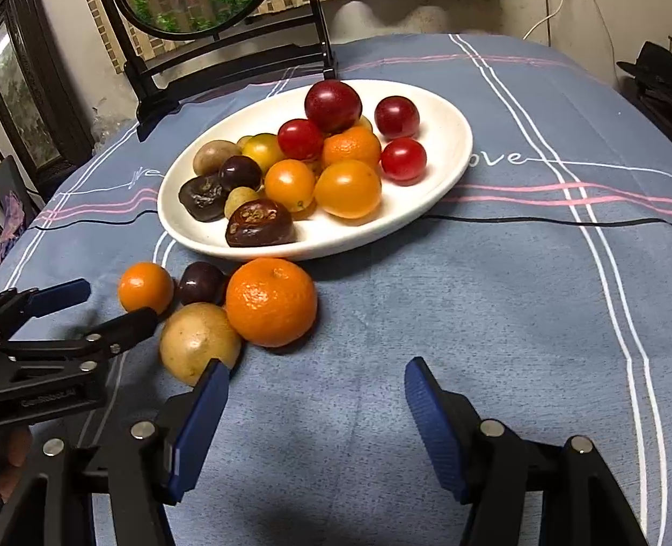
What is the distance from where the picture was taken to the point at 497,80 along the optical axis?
0.321 m

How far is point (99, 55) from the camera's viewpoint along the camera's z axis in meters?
0.935

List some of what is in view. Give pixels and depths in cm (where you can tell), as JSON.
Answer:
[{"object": "dark wooden stand", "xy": [226, 58]}, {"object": "tangerine", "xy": [270, 301], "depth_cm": 14.7}, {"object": "brown fruit", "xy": [199, 341], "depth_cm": 14.7}]

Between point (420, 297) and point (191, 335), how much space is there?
0.387 ft

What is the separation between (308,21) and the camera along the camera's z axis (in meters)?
0.398

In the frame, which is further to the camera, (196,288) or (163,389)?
(196,288)

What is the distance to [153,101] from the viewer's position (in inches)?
19.17

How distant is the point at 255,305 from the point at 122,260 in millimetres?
181

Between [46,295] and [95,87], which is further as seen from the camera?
[95,87]

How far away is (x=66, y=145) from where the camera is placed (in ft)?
3.541

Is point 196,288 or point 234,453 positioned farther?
point 196,288

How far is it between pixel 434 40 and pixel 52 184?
1.910 m

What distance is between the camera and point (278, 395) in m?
0.150

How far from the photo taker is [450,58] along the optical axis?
0.389m

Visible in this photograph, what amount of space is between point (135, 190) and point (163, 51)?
103.3cm

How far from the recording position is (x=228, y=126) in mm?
312

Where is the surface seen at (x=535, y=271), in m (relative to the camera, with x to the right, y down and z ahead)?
(0.112, -0.001, 0.162)

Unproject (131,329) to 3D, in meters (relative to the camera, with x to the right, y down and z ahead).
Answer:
(-0.106, 0.029, 0.146)
